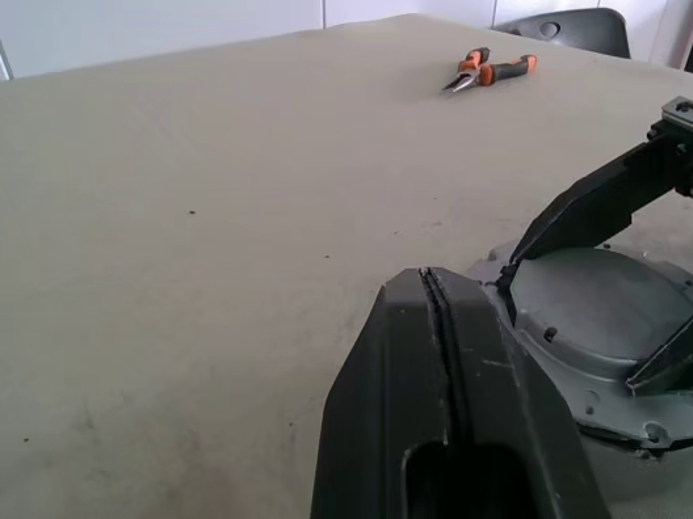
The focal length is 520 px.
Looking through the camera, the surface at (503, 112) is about 17 inches away.
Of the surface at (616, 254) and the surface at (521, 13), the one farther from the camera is the surface at (521, 13).
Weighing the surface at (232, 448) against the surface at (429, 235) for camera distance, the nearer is the surface at (232, 448).
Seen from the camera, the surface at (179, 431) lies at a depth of 7 inches.
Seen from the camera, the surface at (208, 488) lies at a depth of 7 inches.
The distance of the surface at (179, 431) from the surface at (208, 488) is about 1 inch.
